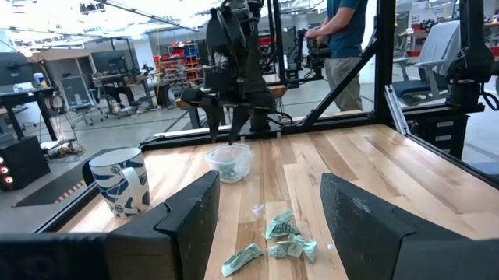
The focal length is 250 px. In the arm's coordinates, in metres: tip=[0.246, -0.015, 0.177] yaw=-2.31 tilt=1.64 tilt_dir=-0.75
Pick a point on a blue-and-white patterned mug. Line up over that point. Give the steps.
Blue-and-white patterned mug: at (122, 183)
Going straight down, the gripper lands: below the picture
Gap right in the picture ≈ -0.236 m
Gap up in the picture ≈ 0.274 m
Picture right, in the arm's axes = (cos(yaw), sin(yaw)) = (cos(-2.31), sin(-2.31)) = (-0.674, -0.739)
Picture up, in the arm's axes = (-sin(yaw), cos(yaw)) = (0.739, -0.674)
Move = gap right · picture right + gap up · picture up = -0.236 · (-0.674, -0.739) + 0.274 · (0.739, -0.674) = (0.362, -0.010) m
Target = tip + move = (0.246, -0.015) + (0.362, -0.010) = (0.608, -0.025) m
Distance to move = √(0.362² + (-0.010)²) = 0.362 m
Already lined up (within 0.02 m)? 0.362 ≥ 0.02, so no
